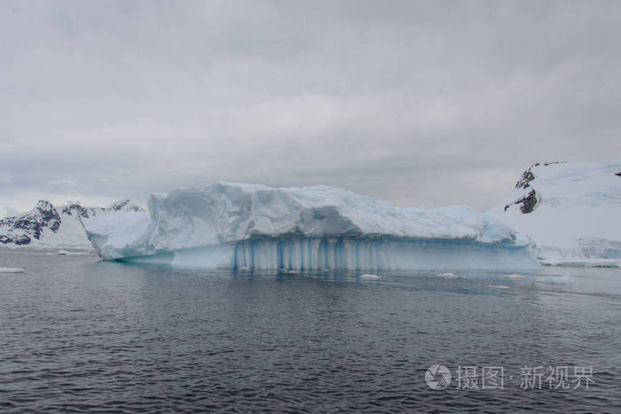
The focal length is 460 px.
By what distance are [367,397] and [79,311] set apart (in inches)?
515

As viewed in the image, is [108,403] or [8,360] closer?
[108,403]

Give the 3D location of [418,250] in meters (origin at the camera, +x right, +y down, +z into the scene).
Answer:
(10.17, 4.10, 43.19)

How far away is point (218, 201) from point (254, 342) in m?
27.2

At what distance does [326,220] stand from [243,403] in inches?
1081

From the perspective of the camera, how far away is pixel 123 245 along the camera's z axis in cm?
4622

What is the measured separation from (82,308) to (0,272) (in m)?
22.2

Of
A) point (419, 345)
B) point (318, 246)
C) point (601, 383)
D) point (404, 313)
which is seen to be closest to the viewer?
point (601, 383)

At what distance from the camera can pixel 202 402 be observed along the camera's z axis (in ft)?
28.7

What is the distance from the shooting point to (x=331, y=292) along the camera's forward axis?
2422 centimetres

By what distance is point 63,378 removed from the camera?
9820 millimetres

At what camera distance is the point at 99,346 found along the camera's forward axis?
12.5 meters

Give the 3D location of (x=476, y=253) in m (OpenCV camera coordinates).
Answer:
(17.04, 4.73, 46.91)

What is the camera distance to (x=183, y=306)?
19.0m

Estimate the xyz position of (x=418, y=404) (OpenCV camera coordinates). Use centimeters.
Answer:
(206, 379, 877)

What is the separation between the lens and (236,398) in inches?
353

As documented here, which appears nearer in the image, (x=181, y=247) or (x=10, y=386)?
(x=10, y=386)

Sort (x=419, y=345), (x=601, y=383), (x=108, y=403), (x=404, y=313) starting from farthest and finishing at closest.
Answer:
(x=404, y=313) > (x=419, y=345) > (x=601, y=383) > (x=108, y=403)

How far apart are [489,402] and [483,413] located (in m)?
0.72

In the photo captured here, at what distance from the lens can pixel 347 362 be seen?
453 inches

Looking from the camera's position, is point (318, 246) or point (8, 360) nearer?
point (8, 360)

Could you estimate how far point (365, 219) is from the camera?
121ft

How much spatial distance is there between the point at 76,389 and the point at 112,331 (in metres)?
5.33
